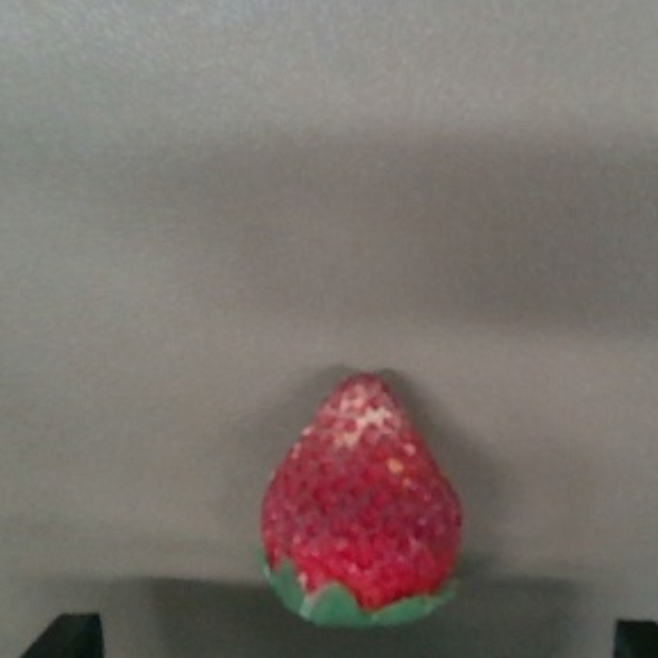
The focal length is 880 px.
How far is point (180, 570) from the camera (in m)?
0.157
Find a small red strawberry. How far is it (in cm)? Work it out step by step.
Location: (361, 509)
Endpoints: (301, 435), (411, 618)
Size in pixels = √((411 - 301)² + (618 - 435)²) = 214 px
Actual size ≈ 3.2 cm
Depth = focal length × actual size / size in pixels = 880 × 3.2 / 214 = 13.2 cm
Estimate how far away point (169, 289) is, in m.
0.141
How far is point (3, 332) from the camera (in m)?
0.144
